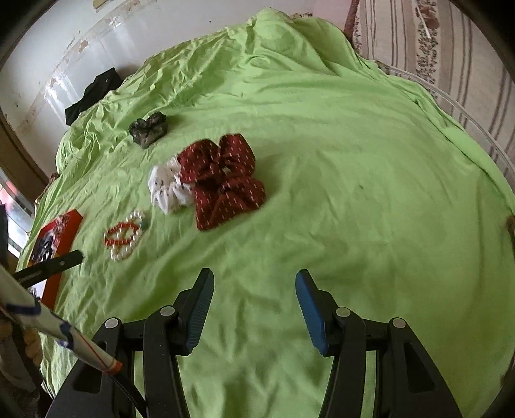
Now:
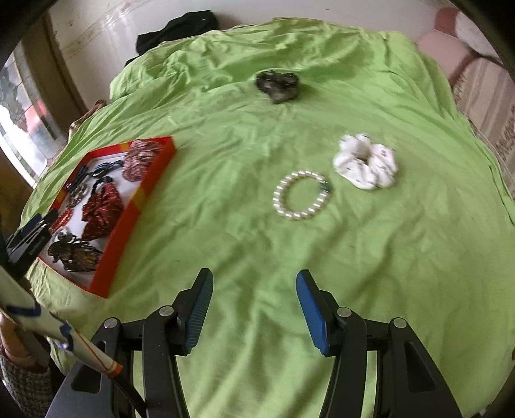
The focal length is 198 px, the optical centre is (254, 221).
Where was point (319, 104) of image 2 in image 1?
[180, 131]
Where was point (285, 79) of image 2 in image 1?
[150, 121]
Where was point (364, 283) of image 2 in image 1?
[141, 313]
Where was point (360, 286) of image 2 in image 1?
[138, 315]
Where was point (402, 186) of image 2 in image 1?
hidden
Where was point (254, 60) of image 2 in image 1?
[135, 110]
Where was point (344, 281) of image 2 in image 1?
[129, 311]
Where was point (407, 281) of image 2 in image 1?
hidden
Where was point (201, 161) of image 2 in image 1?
[87, 225]
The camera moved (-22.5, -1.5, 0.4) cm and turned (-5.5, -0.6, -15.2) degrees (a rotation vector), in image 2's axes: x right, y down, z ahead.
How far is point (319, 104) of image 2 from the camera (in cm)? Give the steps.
Match in image 1: (180, 131)
Lens distortion: too large to triangulate
Estimated depth ≈ 33.8 cm
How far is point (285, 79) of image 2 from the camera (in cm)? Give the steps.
Match in image 1: (150, 121)
Lens distortion: too large to triangulate
Estimated depth ≈ 33.3 cm
